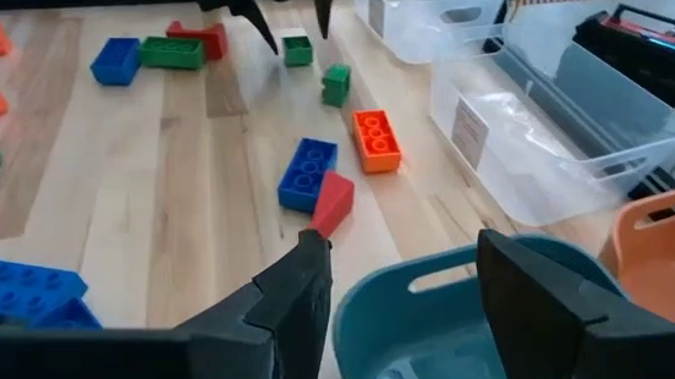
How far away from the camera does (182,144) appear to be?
374mm

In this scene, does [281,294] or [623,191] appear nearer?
[281,294]

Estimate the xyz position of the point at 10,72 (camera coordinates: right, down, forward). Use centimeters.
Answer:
(-35.0, -12.5, 44.8)

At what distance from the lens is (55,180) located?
13.39 inches

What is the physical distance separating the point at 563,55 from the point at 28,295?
1.584 ft

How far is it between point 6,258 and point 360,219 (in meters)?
0.248

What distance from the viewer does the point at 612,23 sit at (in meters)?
1.742

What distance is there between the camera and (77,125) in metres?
0.389

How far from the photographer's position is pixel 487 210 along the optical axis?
327mm

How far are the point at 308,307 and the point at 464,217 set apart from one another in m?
0.261

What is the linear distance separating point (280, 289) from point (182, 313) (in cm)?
21.8

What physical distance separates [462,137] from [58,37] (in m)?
0.498

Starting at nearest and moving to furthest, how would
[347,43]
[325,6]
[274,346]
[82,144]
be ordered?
[274,346] < [82,144] < [325,6] < [347,43]

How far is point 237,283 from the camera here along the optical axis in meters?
0.279

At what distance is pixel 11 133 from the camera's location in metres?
0.378

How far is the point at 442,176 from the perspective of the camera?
0.354 m

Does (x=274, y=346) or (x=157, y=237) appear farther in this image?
(x=157, y=237)

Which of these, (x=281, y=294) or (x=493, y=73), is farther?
(x=493, y=73)

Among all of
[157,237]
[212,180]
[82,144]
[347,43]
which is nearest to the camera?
[157,237]

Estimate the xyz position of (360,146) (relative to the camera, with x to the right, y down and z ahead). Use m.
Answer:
(0.021, -0.039, 0.360)

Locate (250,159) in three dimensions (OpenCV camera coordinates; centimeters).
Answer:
(-7.7, -2.7, 36.4)

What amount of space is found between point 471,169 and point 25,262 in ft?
1.147

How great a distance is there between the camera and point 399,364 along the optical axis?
0.236 metres
